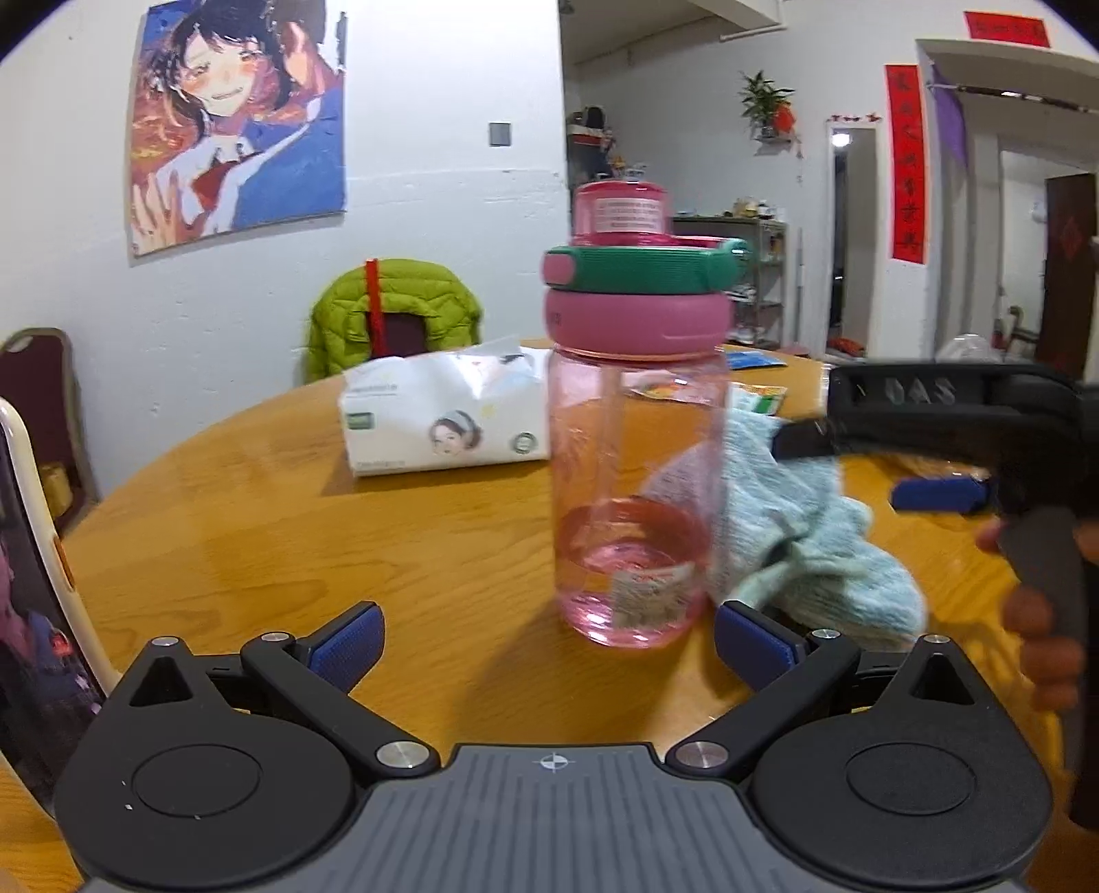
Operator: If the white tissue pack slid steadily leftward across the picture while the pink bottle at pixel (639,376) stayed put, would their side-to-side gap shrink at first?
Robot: no
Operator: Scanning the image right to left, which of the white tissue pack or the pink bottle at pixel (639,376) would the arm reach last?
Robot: the white tissue pack
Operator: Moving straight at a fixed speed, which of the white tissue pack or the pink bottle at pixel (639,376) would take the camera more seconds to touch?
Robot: the white tissue pack
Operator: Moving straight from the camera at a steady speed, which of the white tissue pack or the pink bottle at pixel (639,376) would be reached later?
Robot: the white tissue pack
